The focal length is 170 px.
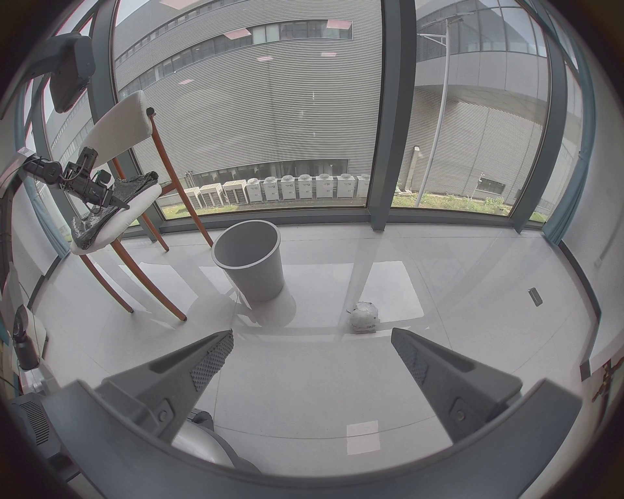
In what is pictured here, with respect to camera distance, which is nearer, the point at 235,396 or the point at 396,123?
the point at 235,396

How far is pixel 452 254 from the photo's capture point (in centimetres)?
53.4

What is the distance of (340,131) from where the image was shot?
19.21 inches

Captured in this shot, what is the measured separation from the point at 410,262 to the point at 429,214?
32.9 centimetres

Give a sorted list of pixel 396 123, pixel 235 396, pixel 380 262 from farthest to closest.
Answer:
pixel 380 262, pixel 396 123, pixel 235 396

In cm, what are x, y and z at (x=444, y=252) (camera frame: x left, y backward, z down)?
(-51.1, -54.6, 0.8)

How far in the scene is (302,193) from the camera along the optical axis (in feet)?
2.160

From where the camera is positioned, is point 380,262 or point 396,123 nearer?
point 396,123

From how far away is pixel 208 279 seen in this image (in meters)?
0.479

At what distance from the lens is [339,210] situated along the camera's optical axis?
68.0 centimetres

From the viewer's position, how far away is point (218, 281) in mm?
472

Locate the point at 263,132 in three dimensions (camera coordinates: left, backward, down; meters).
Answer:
(0.165, -0.500, -0.407)

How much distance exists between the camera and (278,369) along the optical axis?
1.019 ft

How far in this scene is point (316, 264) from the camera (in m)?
0.525

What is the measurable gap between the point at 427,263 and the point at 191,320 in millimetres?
746

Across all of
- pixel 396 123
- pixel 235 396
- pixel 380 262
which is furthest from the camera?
pixel 380 262

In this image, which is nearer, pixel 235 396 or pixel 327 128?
pixel 235 396

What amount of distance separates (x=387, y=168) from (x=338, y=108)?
24.5 cm

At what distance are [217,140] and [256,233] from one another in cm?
42.0

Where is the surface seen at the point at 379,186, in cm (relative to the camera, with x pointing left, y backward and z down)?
(-23.6, -53.8, -21.9)

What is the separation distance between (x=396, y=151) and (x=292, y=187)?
39.4 cm

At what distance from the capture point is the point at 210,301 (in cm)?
42.2
